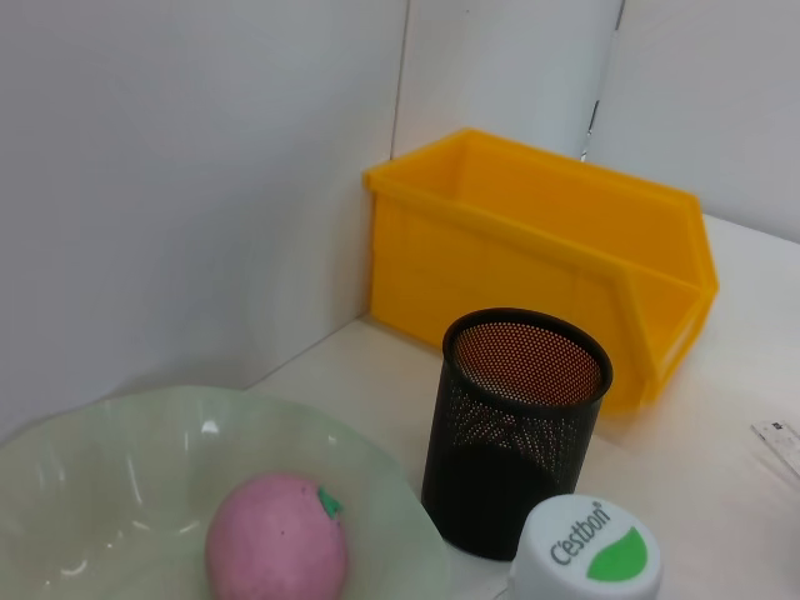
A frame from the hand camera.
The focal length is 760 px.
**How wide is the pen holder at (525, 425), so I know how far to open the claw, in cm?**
7.6 centimeters

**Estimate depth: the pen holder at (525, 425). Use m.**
0.343 meters

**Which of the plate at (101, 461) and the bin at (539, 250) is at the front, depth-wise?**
the plate

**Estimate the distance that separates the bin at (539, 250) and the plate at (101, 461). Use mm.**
266 millimeters

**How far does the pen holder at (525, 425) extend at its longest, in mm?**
129 millimeters

